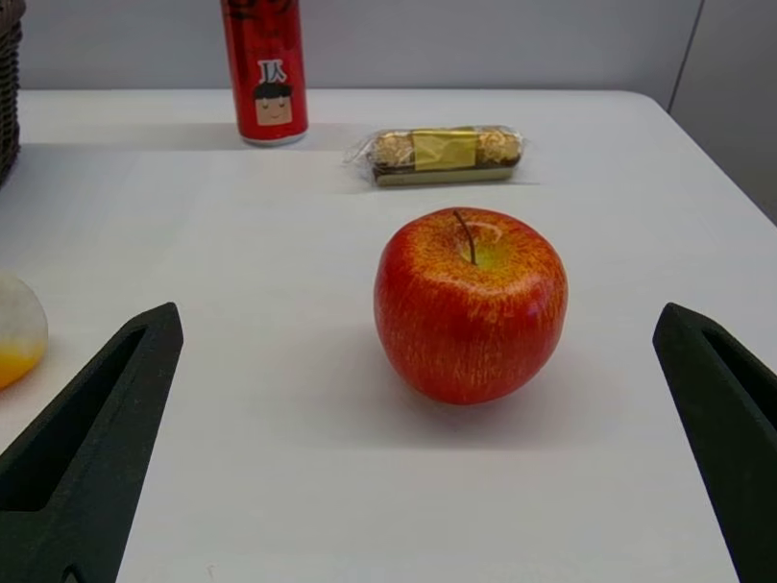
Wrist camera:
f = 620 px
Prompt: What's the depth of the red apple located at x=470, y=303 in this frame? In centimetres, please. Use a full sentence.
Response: The estimated depth of the red apple located at x=470, y=303 from the camera is 23.7 cm.

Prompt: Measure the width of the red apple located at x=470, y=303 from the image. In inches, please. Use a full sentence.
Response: Side to side, the width of the red apple located at x=470, y=303 is about 3.1 in.

